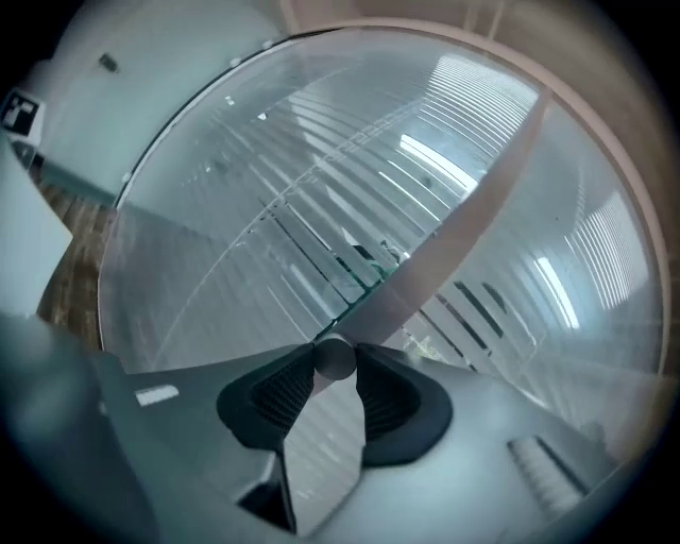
pixel <294, 368> distance from viewpoint: 8.3 centimeters
pixel <404, 277> to the small round metal knob at <335, 356> dist: 7.6 centimeters
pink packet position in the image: not in the image
direct distance pixel <408, 357>–pixel <403, 385>: 2.3 centimeters
